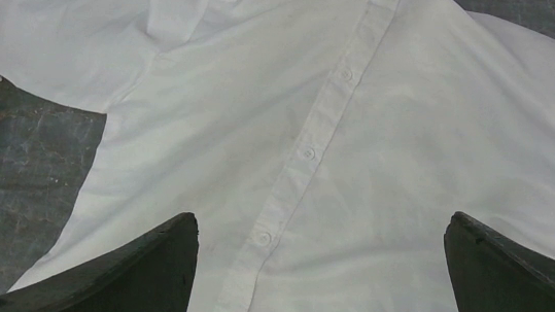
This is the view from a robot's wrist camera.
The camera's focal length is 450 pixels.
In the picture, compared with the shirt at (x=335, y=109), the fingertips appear lower.
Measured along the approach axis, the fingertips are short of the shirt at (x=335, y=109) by 21 centimetres.
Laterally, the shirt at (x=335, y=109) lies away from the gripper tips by 1 centimetre to the right.
